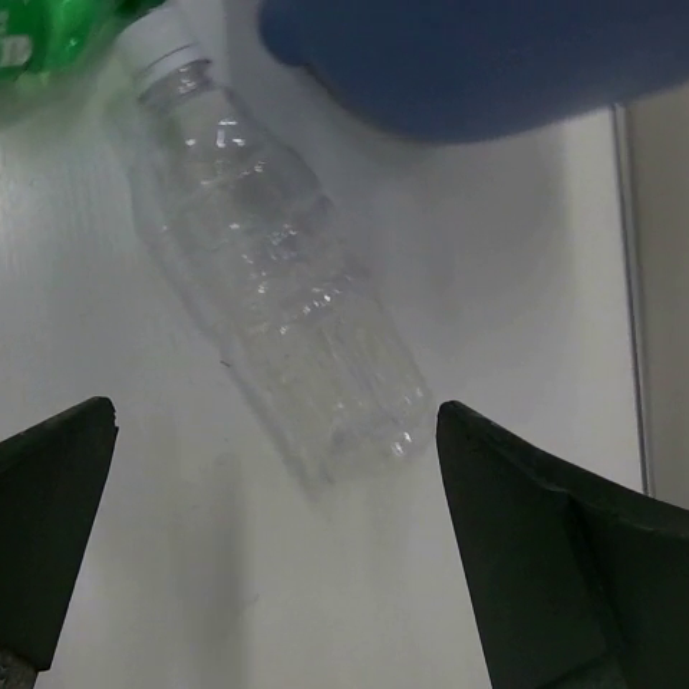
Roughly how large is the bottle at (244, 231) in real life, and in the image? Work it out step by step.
Real span ~ 24.4 cm
Opposite edges: (120, 39), (395, 464)
Apparent span = sqrt((395 - 120)**2 + (464 - 39)**2) = 506 px
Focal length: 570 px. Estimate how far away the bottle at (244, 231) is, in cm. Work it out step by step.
Depth = focal length * real span / apparent span = 570 * 24.4 / 506 = 27.5 cm
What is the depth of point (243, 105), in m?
0.268
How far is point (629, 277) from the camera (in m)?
0.446
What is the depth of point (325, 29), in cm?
24.5
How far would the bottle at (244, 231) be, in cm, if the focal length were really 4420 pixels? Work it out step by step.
Depth = focal length * real span / apparent span = 4420 * 24.4 / 506 = 213.1 cm
